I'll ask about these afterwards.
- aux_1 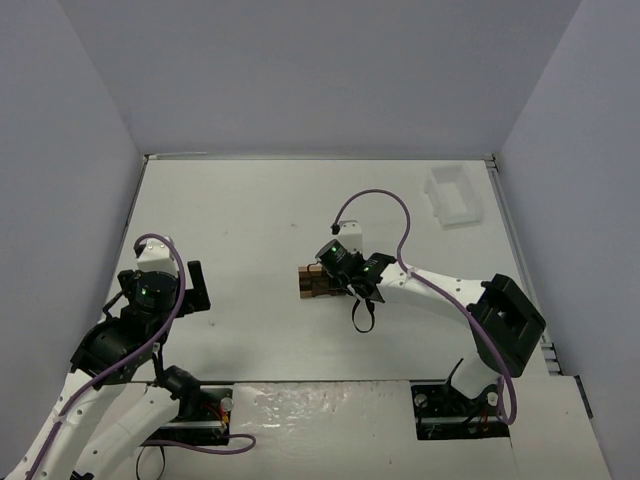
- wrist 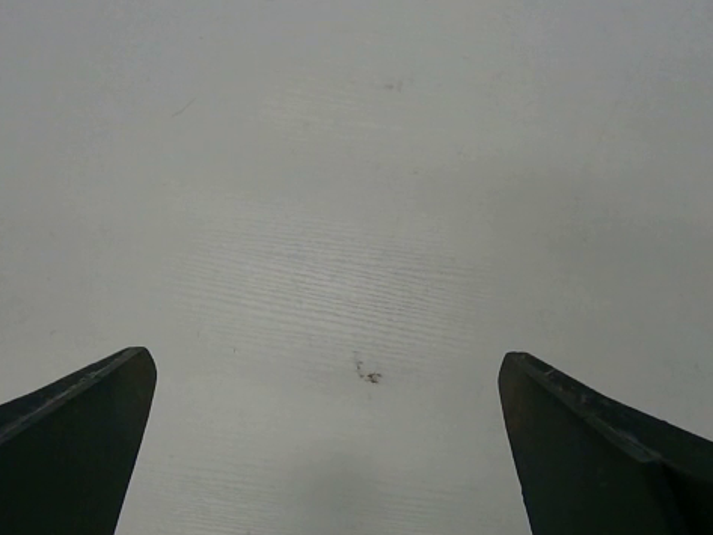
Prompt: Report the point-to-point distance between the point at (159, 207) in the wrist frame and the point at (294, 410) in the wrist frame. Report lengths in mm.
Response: 151 mm.

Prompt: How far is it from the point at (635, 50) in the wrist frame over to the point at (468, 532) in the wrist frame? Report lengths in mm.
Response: 319 mm.

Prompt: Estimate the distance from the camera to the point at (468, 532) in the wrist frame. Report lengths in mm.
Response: 330 mm.

